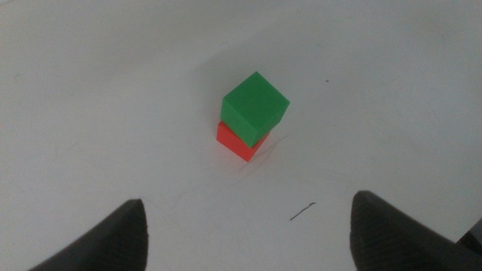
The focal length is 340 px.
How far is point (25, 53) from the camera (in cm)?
46.2
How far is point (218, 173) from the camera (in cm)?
42.3
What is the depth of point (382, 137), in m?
0.47
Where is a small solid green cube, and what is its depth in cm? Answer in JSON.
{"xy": [254, 104], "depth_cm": 34.2}
